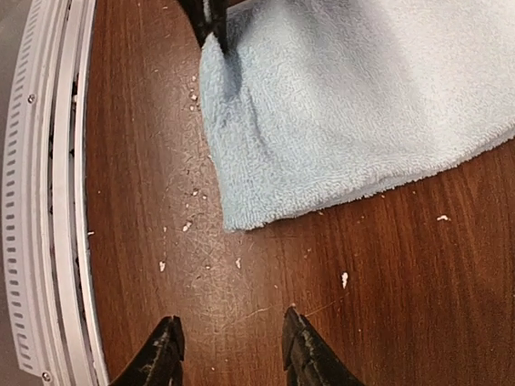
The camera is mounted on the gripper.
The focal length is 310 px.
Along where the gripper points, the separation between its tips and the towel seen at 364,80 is 11.0 cm.
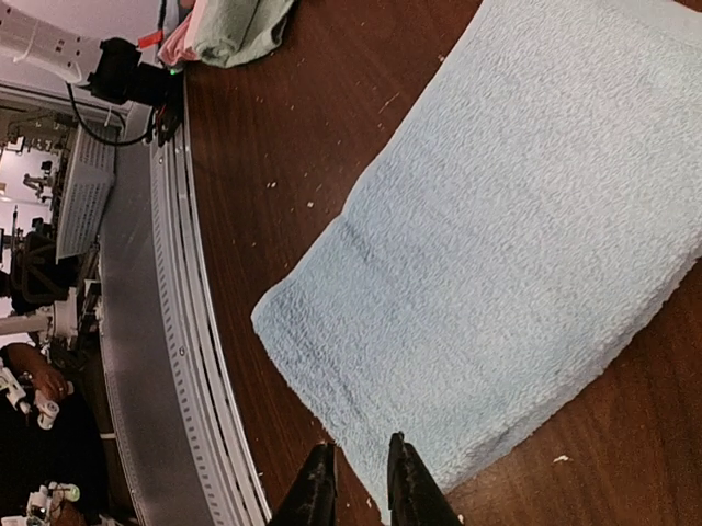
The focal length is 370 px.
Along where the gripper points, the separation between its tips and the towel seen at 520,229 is 8.2 cm.
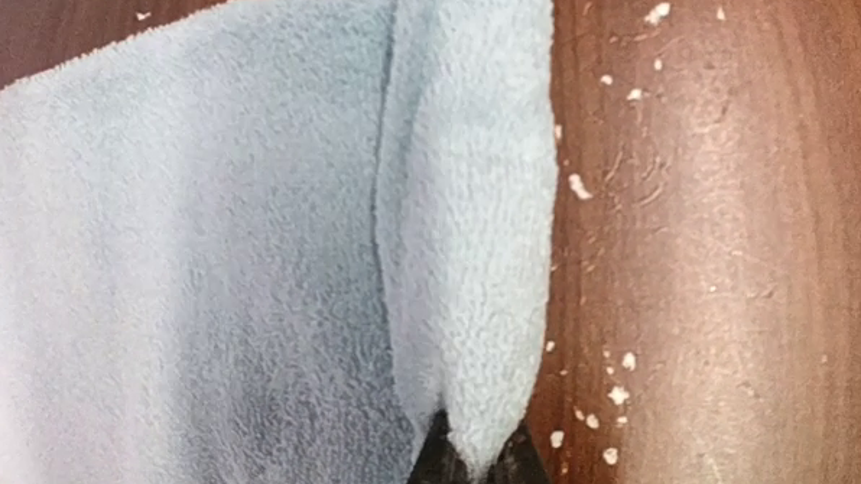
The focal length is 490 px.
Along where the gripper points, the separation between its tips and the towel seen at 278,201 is 2.9 cm.
